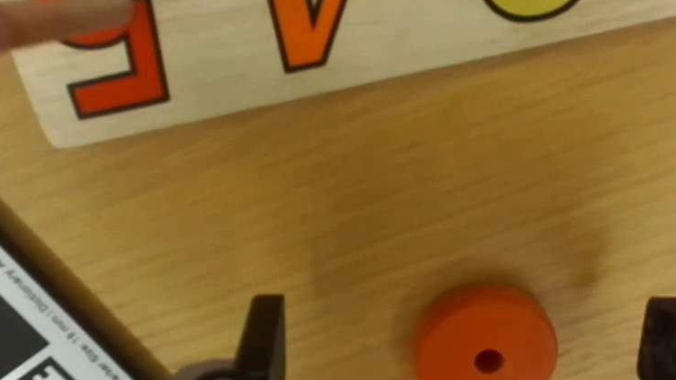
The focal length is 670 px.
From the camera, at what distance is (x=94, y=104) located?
14.6 centimetres

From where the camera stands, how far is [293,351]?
182 mm

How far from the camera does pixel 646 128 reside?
16.0cm

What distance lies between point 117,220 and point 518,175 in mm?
101

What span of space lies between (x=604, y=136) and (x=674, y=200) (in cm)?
2.6

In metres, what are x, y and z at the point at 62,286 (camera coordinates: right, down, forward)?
(-0.073, 0.026, 0.175)

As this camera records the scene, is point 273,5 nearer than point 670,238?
Yes

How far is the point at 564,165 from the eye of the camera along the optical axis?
0.536 feet

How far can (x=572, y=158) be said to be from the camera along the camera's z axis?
0.163m

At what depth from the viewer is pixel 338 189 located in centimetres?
16.6

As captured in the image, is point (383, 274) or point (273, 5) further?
point (383, 274)

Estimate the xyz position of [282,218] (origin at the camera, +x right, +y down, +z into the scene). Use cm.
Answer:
(-1.4, 0.7, 16.8)

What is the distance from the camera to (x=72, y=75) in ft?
0.473

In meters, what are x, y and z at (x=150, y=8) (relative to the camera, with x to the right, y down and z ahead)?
(-0.039, -0.037, 0.140)

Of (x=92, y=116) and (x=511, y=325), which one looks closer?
(x=92, y=116)

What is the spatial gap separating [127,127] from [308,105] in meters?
0.041

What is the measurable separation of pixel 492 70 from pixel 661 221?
60 mm

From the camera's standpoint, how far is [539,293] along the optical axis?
17.5 centimetres

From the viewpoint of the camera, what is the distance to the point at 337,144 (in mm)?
162

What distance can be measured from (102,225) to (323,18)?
0.255ft

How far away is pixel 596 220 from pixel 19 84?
0.471 feet
